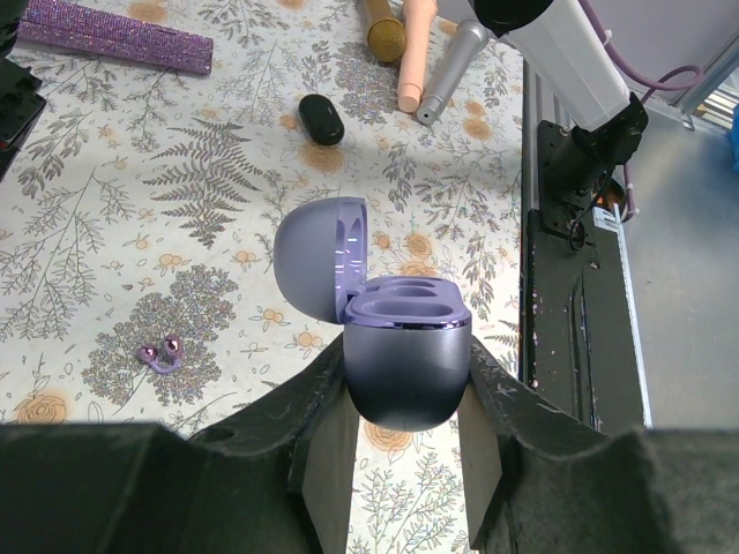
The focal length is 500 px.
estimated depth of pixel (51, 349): 37 centimetres
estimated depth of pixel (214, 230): 45 centimetres
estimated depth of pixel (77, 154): 46 centimetres
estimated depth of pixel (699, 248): 62 centimetres
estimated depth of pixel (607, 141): 51 centimetres
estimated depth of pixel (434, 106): 59 centimetres
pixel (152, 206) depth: 45 centimetres
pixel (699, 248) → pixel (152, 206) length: 65 centimetres
